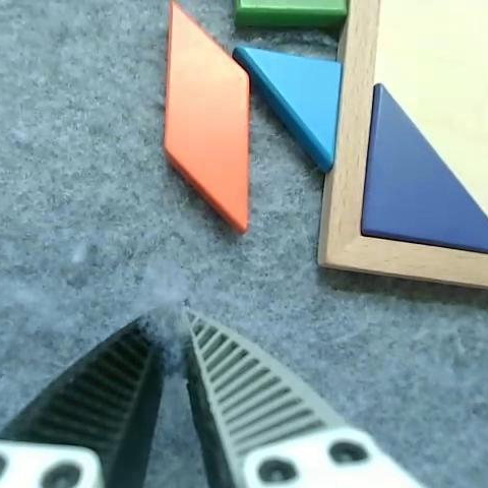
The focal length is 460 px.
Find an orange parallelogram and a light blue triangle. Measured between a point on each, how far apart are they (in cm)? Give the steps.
Orange parallelogram: pixel (208, 92), depth ~ 13.7 cm
Light blue triangle: pixel (299, 86), depth ~ 13.9 cm
Offset in the image plane ~ 2.8 cm
Depth offset = 13.9 - 13.7 = 0.2 cm
Straight-line distance = sqrt(offset in the image plane**2 + depth offset**2) = sqrt(2.8**2 + 0.2**2) = 2.8 cm
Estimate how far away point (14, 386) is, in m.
0.131
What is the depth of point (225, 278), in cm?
13.9
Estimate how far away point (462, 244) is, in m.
0.134
